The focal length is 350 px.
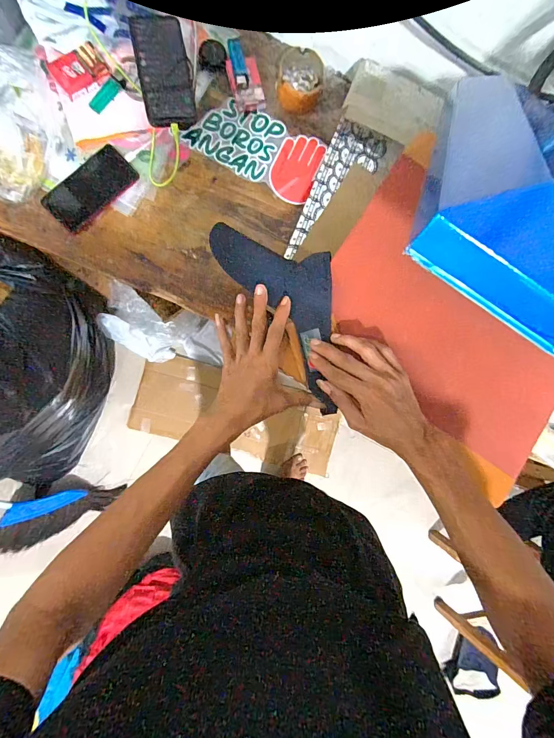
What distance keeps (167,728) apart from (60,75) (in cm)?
89.0

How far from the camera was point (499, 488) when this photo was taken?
0.472 meters

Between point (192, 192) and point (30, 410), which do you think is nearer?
point (192, 192)

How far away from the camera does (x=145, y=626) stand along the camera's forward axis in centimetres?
33.2

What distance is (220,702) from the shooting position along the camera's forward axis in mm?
328

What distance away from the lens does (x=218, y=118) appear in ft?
2.097

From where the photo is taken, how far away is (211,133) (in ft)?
2.085

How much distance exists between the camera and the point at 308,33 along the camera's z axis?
25.41 inches

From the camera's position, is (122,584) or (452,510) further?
(452,510)

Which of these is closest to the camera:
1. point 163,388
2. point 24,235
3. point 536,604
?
point 536,604

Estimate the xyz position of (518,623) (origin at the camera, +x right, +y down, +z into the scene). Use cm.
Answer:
(21.3, 22.5, 30.6)

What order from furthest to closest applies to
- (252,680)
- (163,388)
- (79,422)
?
1. (163,388)
2. (79,422)
3. (252,680)

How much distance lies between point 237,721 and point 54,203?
2.430 ft

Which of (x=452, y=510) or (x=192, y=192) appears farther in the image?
(x=192, y=192)

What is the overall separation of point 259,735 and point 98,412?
1056mm

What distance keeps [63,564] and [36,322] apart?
53.0 cm

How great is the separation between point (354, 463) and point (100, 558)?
115.7 centimetres

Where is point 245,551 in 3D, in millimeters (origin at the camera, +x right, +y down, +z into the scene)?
(-40, 233, 442)

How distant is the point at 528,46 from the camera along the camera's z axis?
0.518 meters

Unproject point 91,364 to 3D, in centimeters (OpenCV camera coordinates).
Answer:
(-55.2, -1.3, 103.4)

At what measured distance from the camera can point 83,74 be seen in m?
0.586

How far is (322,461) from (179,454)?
41.95 inches

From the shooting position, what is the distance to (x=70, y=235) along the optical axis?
590 millimetres
